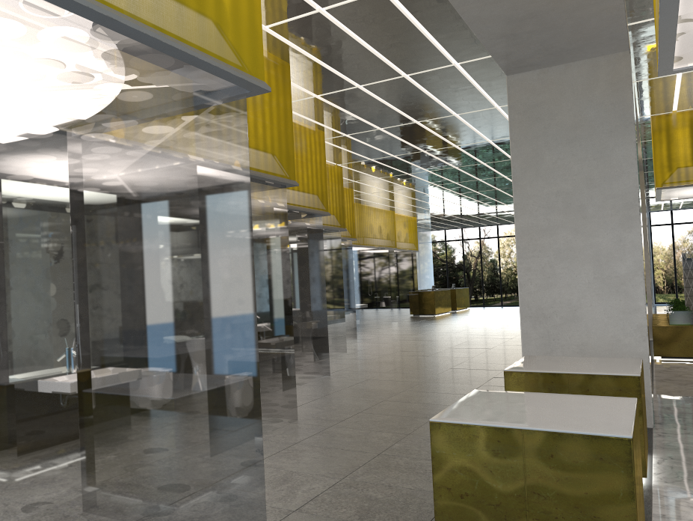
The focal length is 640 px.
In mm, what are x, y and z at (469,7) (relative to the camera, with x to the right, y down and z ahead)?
(1383, -2939, 8083)

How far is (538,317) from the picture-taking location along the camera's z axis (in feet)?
35.4

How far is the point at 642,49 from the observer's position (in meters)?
12.2

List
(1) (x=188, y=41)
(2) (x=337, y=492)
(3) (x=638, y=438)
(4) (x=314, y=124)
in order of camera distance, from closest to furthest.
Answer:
(1) (x=188, y=41) < (3) (x=638, y=438) < (2) (x=337, y=492) < (4) (x=314, y=124)

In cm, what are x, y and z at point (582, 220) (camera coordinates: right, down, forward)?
(338, -58, 1060)

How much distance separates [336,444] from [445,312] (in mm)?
34589

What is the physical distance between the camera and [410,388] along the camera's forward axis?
13687mm

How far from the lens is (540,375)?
25.6 feet

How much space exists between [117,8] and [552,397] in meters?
4.79

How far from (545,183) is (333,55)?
382 centimetres

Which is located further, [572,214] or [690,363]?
[690,363]

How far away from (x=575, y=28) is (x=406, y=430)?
5.89 metres

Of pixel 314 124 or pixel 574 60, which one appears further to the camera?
pixel 314 124

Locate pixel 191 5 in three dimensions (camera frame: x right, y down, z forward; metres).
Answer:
(-1.08, -1.81, 4.45)

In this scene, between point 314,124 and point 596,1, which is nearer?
point 596,1

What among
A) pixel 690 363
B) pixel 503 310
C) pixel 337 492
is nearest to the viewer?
pixel 337 492

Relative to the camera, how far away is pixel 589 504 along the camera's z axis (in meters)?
4.76

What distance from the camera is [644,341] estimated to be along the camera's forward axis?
33.8 feet

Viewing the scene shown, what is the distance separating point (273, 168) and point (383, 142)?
8.18m

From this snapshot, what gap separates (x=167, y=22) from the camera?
4.19 meters

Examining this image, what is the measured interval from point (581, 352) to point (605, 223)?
192cm

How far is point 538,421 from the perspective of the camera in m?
5.13

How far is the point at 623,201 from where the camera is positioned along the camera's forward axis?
1041 centimetres
